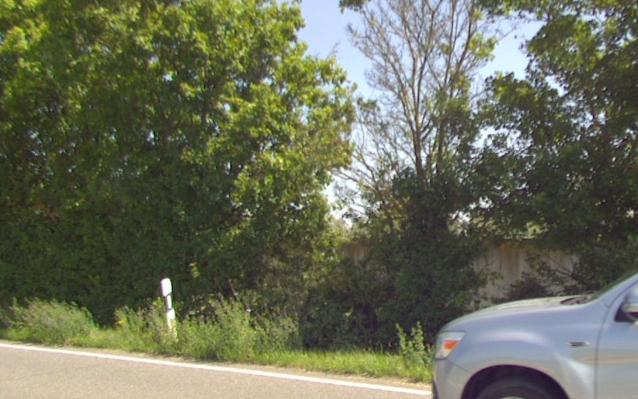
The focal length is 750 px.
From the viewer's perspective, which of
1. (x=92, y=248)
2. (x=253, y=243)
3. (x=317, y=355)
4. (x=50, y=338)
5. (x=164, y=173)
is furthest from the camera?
(x=92, y=248)

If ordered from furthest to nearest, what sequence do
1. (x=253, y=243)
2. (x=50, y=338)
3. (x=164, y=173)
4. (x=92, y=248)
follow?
1. (x=92, y=248)
2. (x=164, y=173)
3. (x=253, y=243)
4. (x=50, y=338)

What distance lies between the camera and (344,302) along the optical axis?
37.4 feet

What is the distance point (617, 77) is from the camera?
9192 mm

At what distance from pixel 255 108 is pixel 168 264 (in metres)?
3.17

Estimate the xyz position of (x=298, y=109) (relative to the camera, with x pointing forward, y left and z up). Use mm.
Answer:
(15229, 379, 1745)

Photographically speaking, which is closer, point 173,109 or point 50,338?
point 50,338

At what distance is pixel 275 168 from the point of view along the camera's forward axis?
1260 cm

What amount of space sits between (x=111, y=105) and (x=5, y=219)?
15.7 feet

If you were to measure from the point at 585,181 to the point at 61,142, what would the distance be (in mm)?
11078

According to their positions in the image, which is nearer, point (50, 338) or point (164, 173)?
point (50, 338)

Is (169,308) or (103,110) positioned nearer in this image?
(169,308)

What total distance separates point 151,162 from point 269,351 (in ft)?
19.0

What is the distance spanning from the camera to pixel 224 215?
531 inches

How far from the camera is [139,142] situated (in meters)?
14.3

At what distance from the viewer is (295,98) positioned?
13955 millimetres

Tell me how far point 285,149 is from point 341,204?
115 inches

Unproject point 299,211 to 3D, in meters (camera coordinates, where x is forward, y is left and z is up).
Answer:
(14.27, 0.35, -0.22)

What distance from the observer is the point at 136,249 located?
47.6 feet

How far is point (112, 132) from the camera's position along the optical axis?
15781mm

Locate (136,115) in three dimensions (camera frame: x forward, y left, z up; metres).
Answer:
(13.70, 3.21, 1.43)

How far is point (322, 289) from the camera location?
447 inches

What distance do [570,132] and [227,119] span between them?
751 cm
